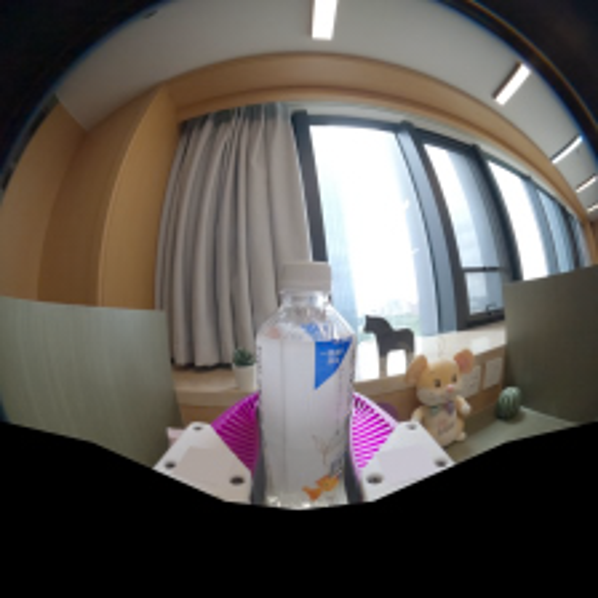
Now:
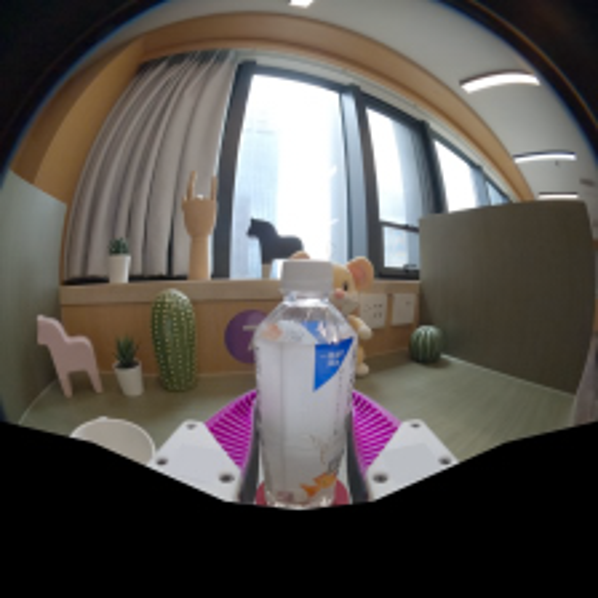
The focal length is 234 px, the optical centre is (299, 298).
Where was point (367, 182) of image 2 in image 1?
[445, 230]
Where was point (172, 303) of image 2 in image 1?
hidden
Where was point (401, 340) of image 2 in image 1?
[489, 398]
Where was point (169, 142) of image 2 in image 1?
[254, 222]
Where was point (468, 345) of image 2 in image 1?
[538, 397]
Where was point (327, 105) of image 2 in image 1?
[386, 147]
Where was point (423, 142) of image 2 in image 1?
[479, 167]
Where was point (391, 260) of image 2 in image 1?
[475, 306]
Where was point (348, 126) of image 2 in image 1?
[414, 169]
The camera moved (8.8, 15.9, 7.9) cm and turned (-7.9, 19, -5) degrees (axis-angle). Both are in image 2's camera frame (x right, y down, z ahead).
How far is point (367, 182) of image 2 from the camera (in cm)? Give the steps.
Match in image 1: (445, 230)
Lens distortion: too large to triangulate
Estimated depth ~ 115.3 cm
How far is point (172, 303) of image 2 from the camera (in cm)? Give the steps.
Match in image 1: hidden, so can't triangulate
Estimated depth ~ 35.0 cm
